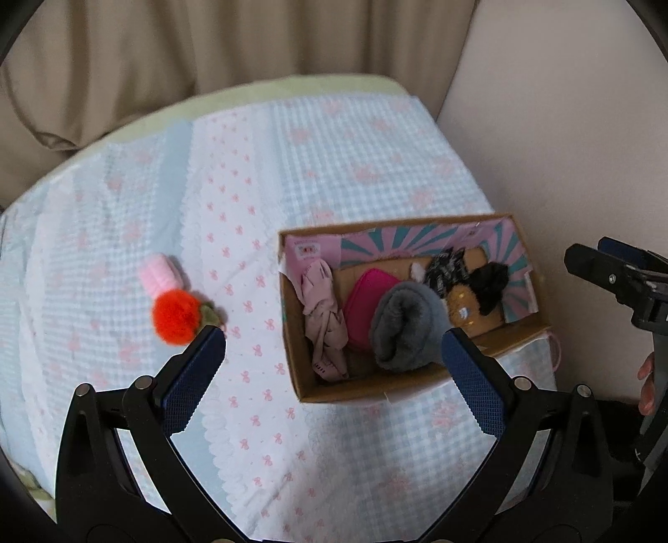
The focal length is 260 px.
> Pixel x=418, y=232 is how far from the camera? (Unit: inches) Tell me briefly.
11.3 inches.
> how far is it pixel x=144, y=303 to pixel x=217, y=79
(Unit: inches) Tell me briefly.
Close to 21.7 inches.
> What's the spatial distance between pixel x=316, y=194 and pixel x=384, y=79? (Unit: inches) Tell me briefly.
roughly 17.9 inches
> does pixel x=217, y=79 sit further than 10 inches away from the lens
Yes
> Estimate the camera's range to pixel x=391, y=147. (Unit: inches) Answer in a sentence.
That's 16.1 inches.
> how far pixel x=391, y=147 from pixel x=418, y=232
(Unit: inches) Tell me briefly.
Best guess: 8.1 inches.
